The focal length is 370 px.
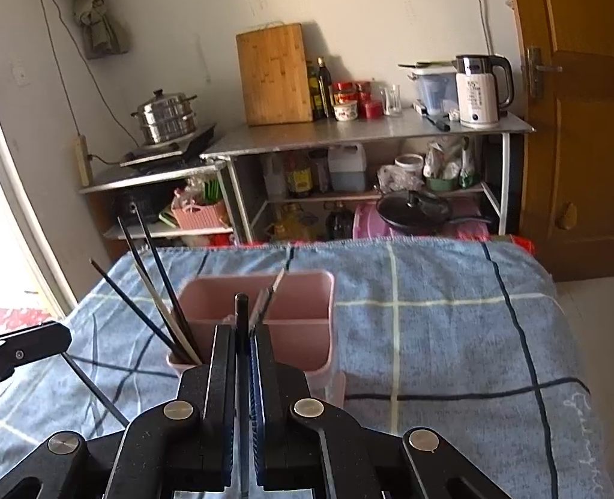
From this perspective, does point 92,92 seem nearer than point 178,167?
No

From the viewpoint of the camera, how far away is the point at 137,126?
1.72m

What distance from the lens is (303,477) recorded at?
6.8 cm

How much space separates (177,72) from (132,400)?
1.64 meters

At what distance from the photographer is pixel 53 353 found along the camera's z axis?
16.9 centimetres

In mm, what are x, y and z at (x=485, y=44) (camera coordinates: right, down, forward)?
(823, -863, 1294)

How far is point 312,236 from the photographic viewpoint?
5.763ft

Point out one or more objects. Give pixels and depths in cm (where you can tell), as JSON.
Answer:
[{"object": "black chopstick", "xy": [240, 315]}, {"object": "wooden door", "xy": [583, 81]}, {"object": "pink divided utensil holder", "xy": [288, 339], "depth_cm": 32.0}]

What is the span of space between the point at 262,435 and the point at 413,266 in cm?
50.8

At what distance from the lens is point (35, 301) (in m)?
1.88

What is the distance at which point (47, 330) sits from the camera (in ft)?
0.56

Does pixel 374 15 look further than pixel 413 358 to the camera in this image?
Yes

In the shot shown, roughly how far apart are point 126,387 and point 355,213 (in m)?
1.30

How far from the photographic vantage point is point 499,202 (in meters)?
1.31

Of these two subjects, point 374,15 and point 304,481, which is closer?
point 304,481

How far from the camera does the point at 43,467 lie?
4.8 cm

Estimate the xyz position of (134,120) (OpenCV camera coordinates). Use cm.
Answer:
(-88.7, -68.7, 170.7)

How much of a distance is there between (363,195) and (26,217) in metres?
1.46
